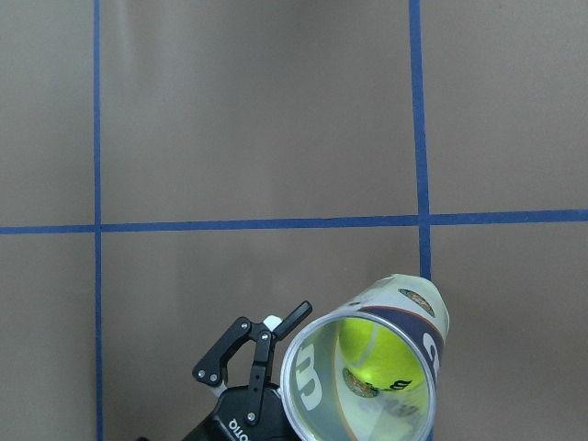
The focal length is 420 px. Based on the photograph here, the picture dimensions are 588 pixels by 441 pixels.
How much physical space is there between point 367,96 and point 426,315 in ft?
0.790

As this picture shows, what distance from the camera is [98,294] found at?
540 mm

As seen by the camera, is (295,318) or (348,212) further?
(348,212)

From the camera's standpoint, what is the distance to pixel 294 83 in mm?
446

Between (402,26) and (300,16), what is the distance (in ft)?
0.354

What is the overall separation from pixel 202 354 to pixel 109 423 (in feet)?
0.554

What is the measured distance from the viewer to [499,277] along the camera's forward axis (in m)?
0.372

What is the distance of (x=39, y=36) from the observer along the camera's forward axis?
585mm

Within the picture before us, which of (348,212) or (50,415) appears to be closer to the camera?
(348,212)

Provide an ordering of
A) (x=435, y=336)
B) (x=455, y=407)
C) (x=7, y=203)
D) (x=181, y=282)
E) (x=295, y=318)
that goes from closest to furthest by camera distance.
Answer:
1. (x=435, y=336)
2. (x=295, y=318)
3. (x=455, y=407)
4. (x=181, y=282)
5. (x=7, y=203)

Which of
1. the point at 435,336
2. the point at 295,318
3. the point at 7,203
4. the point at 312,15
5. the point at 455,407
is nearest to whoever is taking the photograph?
the point at 435,336

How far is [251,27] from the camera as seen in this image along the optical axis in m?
0.465

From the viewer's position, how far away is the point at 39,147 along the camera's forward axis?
0.582m

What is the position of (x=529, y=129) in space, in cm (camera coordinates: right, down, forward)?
(20.3, -7.8, 36.5)

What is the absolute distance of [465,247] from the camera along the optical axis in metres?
0.383

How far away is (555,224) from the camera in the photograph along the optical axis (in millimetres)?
357

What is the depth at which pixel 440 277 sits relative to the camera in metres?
0.390

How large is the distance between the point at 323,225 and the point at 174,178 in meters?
0.193

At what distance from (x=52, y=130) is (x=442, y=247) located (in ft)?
1.704

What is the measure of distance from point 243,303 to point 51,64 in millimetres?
424

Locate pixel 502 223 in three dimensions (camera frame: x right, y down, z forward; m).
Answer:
(0.182, 0.004, 0.372)

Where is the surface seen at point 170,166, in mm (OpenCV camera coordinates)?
(-147, -62, 503)

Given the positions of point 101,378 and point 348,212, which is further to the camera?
point 101,378
